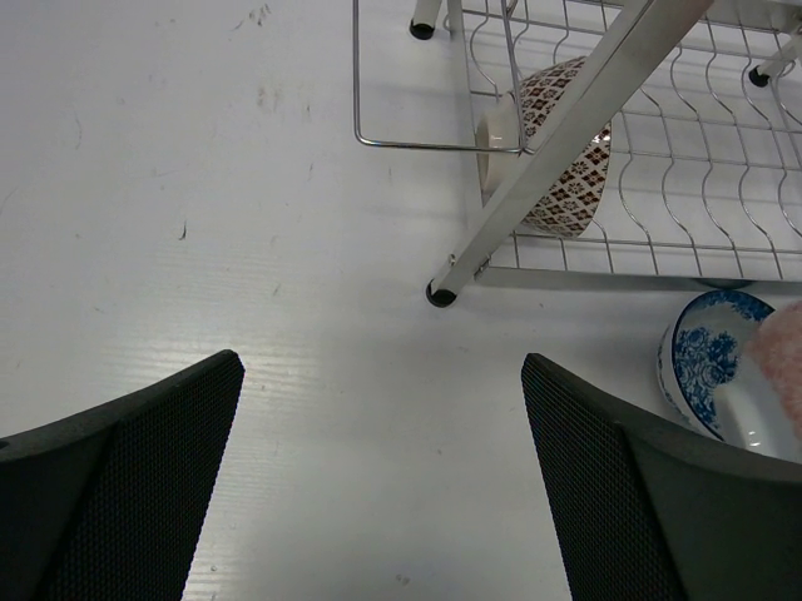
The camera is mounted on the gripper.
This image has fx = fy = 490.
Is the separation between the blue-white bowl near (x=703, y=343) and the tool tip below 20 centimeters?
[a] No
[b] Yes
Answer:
a
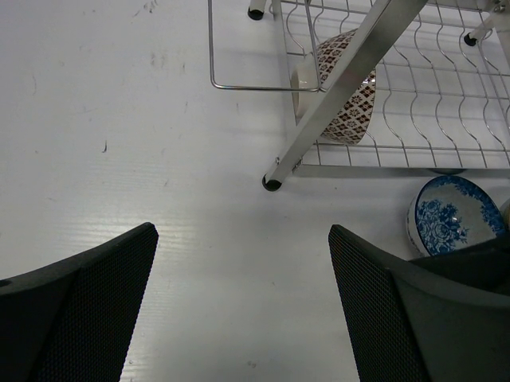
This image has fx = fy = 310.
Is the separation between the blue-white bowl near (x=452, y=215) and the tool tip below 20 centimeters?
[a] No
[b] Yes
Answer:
a
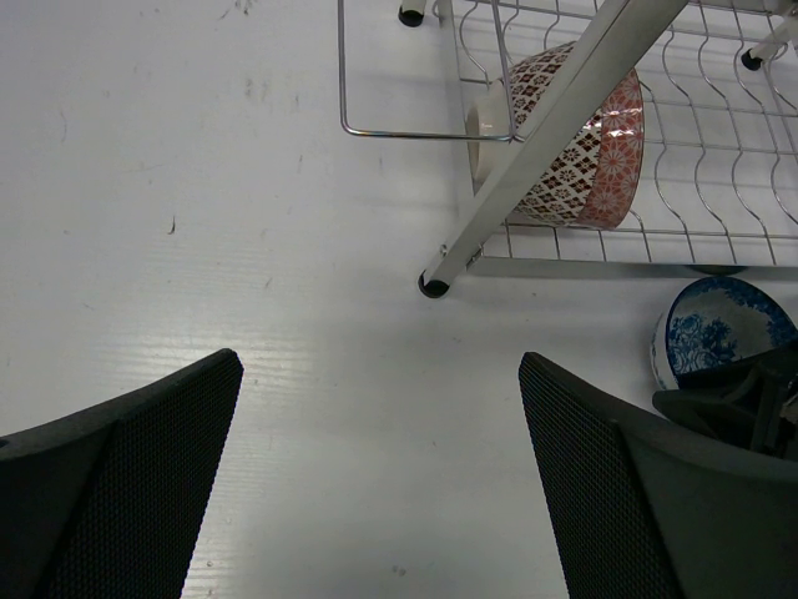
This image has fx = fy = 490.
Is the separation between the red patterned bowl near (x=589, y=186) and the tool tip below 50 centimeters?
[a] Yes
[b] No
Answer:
a
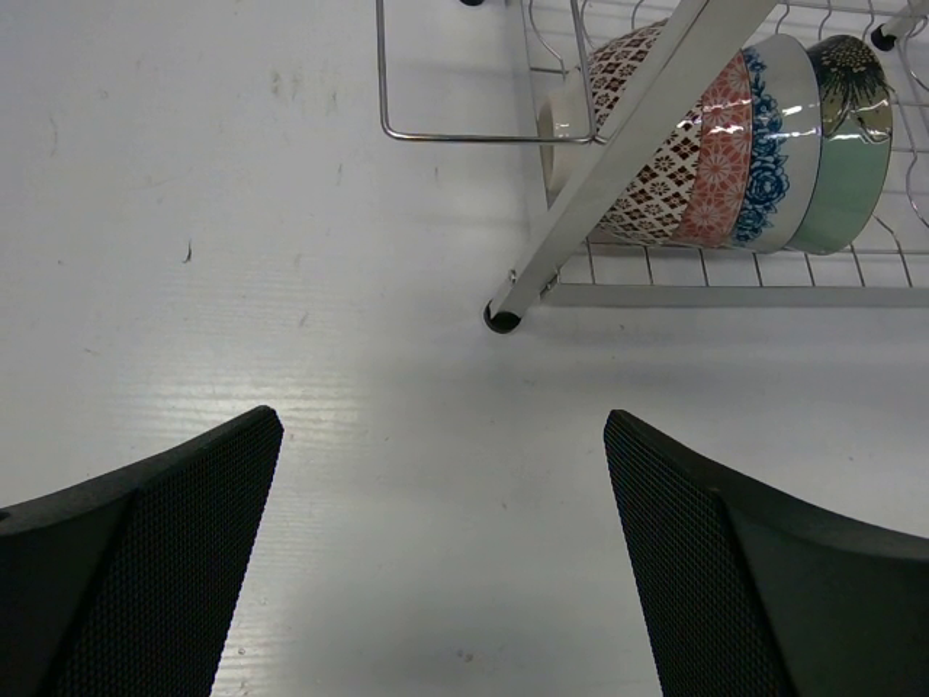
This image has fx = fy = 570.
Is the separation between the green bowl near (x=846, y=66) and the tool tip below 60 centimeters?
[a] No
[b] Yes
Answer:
b
